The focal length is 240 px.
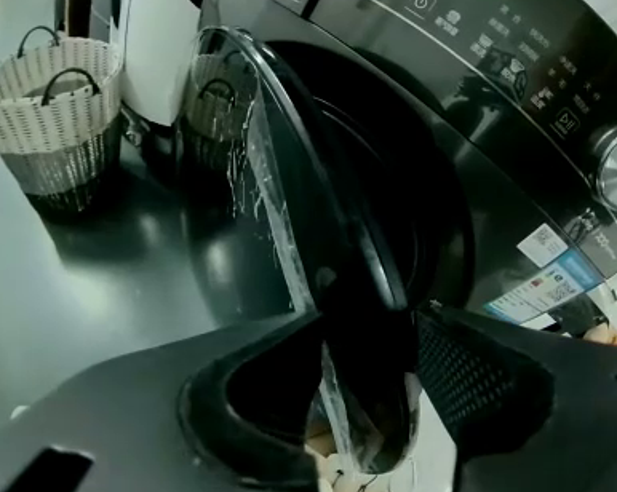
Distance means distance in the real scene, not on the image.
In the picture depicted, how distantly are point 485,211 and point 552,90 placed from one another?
10.9 centimetres

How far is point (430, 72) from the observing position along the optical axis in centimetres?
12.7

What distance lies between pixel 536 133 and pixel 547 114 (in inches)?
0.63

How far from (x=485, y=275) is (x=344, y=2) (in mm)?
280

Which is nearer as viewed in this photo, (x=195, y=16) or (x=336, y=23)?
(x=336, y=23)

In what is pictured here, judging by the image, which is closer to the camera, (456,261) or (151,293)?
(456,261)

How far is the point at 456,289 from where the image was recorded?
233 mm

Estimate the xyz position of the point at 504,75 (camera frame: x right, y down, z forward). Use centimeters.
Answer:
(12.6, -10.9, 9.8)

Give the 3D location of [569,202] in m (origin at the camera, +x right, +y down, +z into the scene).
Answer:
(0.197, -0.023, 0.116)

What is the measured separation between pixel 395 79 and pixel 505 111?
0.087 meters

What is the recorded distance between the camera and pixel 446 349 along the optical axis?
0.232ft

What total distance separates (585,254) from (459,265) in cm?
12.2

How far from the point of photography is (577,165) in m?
0.099

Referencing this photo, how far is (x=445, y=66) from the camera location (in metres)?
0.118

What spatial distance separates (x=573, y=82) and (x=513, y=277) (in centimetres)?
17.7

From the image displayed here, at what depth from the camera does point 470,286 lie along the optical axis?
21.7 cm

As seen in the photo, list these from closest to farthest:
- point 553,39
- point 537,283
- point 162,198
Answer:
point 553,39, point 537,283, point 162,198

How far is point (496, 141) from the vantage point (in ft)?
0.418

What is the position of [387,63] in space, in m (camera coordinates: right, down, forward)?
(0.055, -0.138, 0.141)

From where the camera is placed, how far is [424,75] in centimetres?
13.1

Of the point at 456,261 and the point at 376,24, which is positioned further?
the point at 456,261

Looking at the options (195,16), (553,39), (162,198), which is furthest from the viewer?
(162,198)

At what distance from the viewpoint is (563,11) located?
0.049 meters
